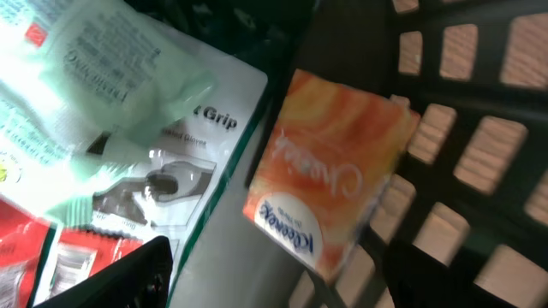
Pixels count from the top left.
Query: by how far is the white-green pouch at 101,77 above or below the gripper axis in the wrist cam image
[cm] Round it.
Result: up: 6 cm
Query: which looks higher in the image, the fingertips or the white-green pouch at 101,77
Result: the white-green pouch at 101,77
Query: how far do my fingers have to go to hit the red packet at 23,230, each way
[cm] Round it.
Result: left: 9 cm; up: 0 cm; forward: 1 cm
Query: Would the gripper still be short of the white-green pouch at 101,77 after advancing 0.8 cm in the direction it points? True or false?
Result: true
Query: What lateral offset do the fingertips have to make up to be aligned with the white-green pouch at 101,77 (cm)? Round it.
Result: left: 6 cm
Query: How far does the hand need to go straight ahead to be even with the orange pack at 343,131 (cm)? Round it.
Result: approx. 3 cm
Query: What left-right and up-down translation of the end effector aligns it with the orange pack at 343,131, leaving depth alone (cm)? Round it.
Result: right: 3 cm; up: 3 cm
